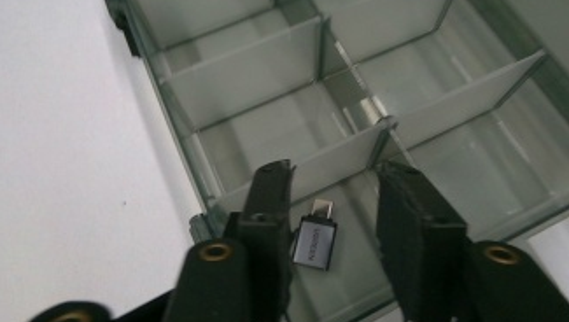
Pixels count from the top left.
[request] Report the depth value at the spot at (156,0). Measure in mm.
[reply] 160 mm.
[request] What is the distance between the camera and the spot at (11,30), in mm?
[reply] 198 mm.
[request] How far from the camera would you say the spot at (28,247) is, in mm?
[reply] 158 mm.
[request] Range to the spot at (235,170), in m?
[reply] 0.164 m.
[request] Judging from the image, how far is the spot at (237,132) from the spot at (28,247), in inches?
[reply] 3.8 in.
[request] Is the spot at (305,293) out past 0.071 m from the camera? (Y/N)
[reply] Y.
